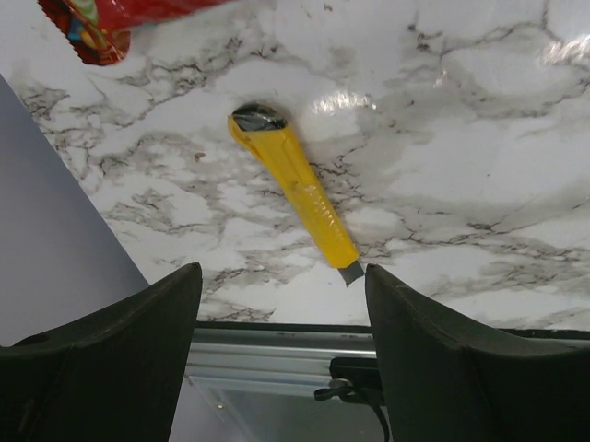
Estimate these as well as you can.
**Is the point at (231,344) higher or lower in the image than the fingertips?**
lower

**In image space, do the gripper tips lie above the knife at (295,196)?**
no

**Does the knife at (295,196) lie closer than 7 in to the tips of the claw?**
yes

